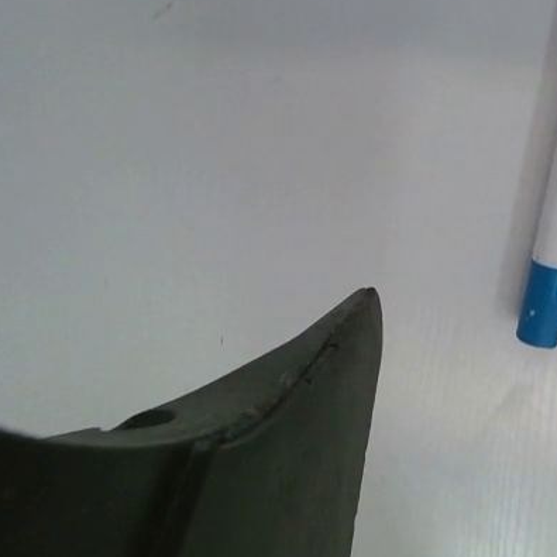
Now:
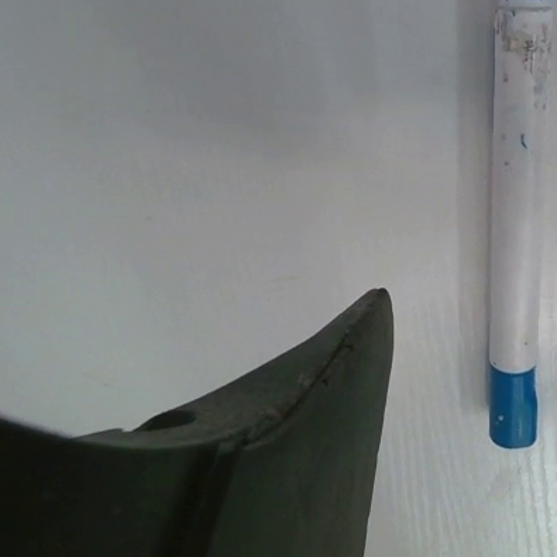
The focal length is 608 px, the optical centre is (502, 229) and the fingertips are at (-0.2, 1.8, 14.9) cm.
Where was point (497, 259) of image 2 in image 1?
out of view
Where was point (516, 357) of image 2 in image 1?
out of view
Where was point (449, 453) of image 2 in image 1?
[468, 358]
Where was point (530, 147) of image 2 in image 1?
out of view
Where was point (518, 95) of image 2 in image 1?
out of view
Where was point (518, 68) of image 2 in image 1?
out of view
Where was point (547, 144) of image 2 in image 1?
out of view
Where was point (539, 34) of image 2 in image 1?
out of view
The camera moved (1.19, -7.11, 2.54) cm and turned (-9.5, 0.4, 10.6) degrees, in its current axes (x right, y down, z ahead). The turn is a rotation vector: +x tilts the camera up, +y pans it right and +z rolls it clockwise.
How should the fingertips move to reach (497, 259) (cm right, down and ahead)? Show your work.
Same point in image 1: out of view, so can't triangulate
Depth ≈ 18.3 cm
Right of the camera = (x − centre x) × depth ÷ focal length = (497 − 502) × 18.3 ÷ 608 = -0.2 cm
Down from the camera = (y − centre y) × depth ÷ focal length = (259 − 229) × 18.3 ÷ 608 = 0.9 cm
From the fingertips = (right, down, depth) − fingertips = (-0.2, 0.9, 18.3) − (-0.2, 1.8, 14.9) = (0.0, -0.9, 3.4) cm
Is that point where the fingertips would close? no
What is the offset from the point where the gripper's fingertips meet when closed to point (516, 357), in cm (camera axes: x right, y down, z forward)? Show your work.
Same point in image 1: out of view, so can't triangulate
Depth ≈ 19.1 cm
Right of the camera = (x − centre x) × depth ÷ focal length = (516 − 502) × 19.1 ÷ 608 = 0.4 cm
Down from the camera = (y − centre y) × depth ÷ focal length = (357 − 229) × 19.1 ÷ 608 = 4.0 cm
From the fingertips = (right, down, depth) − fingertips = (0.4, 4.0, 19.1) − (-0.2, 1.8, 14.9) = (0.6, 2.2, 4.2) cm
Is that point where the fingertips would close? no
